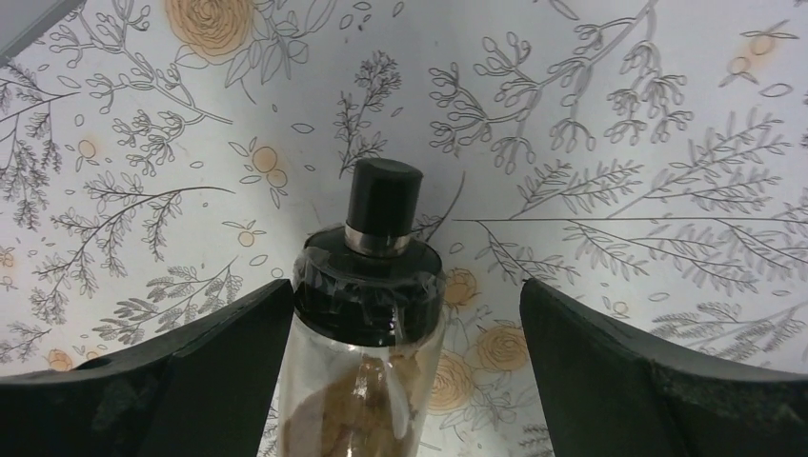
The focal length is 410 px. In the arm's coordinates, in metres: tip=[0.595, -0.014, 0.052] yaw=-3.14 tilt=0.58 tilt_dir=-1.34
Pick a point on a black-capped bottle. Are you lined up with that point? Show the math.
Black-capped bottle: at (369, 324)
Where the gripper would land: (405, 283)
Gap right in the picture ≈ -0.008 m
Gap up in the picture ≈ -0.003 m
Picture right, in the arm's axes = (cos(yaw), sin(yaw)) = (cos(-3.14), sin(-3.14)) = (-1.000, -0.002)
Picture up, in the arm's axes = (-sin(yaw), cos(yaw)) = (0.002, -1.000)
Move = gap right × picture right + gap up × picture up = -0.008 × (-1.000, -0.002) + (-0.003) × (0.002, -1.000) = (0.008, 0.003) m
Goal = tip + move = (0.595, -0.014) + (0.008, 0.003) = (0.603, -0.011) m
Length of the move = √(0.008² + 0.003²) = 0.009 m
Lined up (within 0.02 m)? 0.009 < 0.02, so yes
